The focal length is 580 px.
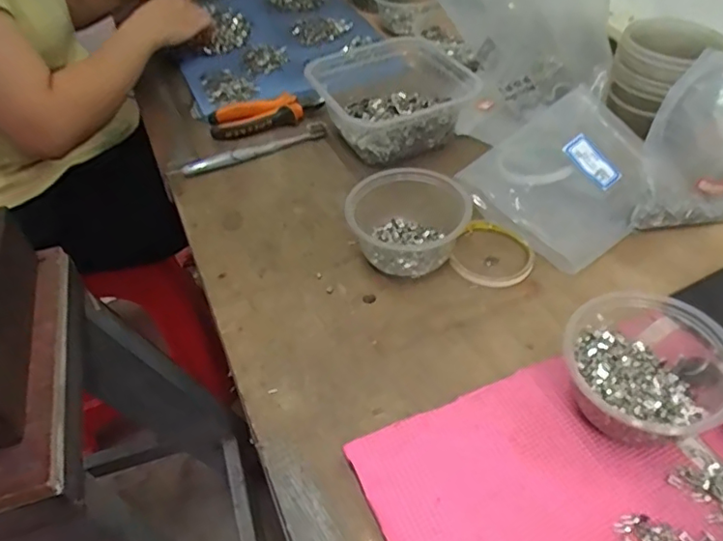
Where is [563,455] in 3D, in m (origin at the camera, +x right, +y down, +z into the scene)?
(0.146, 0.133, 0.420)

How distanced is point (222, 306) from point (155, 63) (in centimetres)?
45.1

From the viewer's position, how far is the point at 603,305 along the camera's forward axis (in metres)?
0.435

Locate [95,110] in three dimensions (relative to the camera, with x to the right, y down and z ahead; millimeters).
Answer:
(-368, -221, 808)

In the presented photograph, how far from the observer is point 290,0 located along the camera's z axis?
99.2 cm

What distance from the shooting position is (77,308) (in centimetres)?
70.2

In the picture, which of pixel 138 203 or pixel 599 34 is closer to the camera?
pixel 599 34

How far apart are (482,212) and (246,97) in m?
0.371

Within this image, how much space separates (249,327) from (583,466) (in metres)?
0.294

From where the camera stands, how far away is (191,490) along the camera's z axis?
1.137 meters

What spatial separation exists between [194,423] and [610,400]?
2.380ft

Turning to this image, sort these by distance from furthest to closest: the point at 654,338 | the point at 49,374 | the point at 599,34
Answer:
the point at 599,34 → the point at 49,374 → the point at 654,338

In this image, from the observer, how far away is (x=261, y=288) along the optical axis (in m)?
0.566

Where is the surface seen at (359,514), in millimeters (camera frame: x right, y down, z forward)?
(-2, 170, 408)

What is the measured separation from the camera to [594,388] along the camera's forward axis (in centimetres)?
40.5

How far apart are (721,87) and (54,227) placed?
850 mm

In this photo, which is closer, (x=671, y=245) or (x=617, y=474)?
(x=617, y=474)

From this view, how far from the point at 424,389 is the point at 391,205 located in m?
0.196

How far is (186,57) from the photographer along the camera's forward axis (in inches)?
33.99

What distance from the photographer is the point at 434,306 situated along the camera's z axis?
53.3cm

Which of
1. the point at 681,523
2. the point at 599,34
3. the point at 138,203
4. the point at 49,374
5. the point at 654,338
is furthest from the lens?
the point at 138,203

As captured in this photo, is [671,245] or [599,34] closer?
[671,245]

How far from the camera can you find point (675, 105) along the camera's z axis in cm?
54.1
